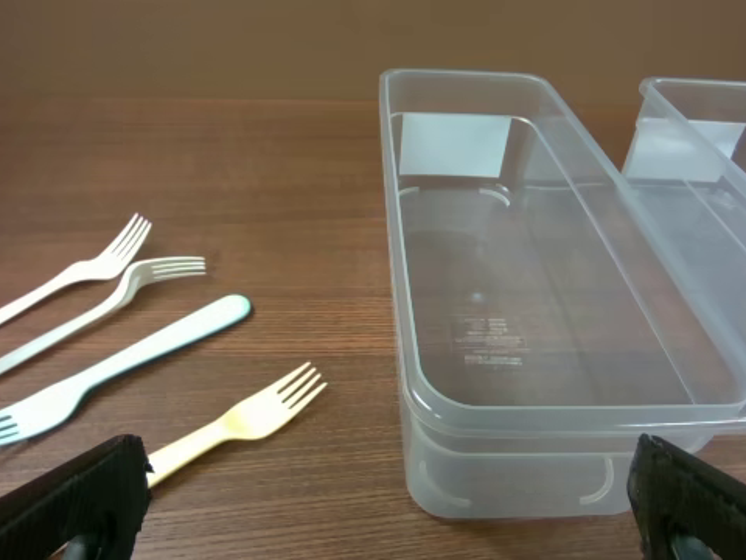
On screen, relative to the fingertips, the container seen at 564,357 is higher.
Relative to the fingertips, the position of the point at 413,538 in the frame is lower.
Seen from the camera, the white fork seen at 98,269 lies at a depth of 338 mm.
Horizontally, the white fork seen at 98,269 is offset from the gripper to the left.
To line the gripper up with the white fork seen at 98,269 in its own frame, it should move 198 mm to the left and 70 mm down.
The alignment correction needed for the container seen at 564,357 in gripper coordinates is 107 mm to the right and 106 mm down.
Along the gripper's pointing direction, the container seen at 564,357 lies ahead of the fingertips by 189 mm.
